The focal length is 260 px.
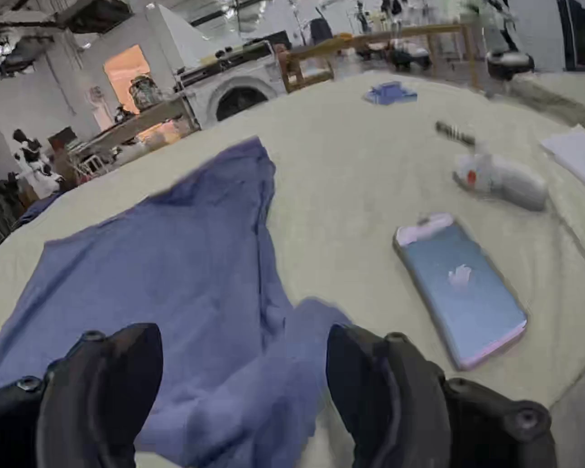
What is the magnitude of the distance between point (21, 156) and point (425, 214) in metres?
4.546

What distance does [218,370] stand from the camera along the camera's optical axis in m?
0.200

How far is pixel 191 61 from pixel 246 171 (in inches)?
277.02

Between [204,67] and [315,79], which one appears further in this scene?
[315,79]

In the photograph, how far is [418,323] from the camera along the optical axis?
19.2cm

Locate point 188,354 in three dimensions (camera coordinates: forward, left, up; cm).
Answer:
(21.8, 9.5, -11.9)

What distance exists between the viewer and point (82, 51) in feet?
12.209

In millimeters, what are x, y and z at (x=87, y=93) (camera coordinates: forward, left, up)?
(4058, 4704, 3295)

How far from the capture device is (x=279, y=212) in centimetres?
36.3

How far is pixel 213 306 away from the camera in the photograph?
0.256m

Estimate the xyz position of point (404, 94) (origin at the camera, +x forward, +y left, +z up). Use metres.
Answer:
(0.604, -0.324, 0.367)

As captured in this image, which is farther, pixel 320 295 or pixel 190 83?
pixel 190 83

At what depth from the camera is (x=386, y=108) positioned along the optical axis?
573mm

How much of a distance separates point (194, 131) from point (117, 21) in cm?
554.4

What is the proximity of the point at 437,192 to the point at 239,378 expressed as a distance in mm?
300

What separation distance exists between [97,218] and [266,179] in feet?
1.665

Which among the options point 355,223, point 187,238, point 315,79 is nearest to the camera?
point 355,223

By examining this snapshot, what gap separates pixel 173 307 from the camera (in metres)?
0.271

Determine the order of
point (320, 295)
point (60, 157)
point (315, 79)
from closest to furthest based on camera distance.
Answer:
point (320, 295)
point (315, 79)
point (60, 157)

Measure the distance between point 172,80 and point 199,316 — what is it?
6.620 meters

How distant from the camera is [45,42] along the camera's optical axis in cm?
257.4

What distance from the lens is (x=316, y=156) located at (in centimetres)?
46.4
